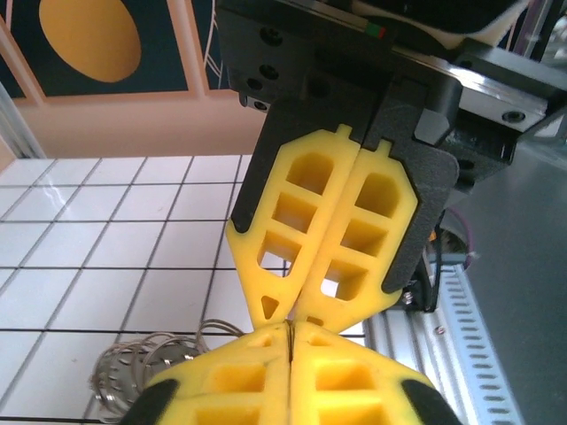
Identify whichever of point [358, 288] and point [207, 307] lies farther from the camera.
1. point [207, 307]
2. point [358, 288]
1
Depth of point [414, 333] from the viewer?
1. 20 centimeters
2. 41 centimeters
2
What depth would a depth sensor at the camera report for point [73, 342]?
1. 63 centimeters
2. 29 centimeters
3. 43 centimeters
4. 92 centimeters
3
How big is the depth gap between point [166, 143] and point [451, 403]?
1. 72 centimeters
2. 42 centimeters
2
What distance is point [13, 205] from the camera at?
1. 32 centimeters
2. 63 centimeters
2
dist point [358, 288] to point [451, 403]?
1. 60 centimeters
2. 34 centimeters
2
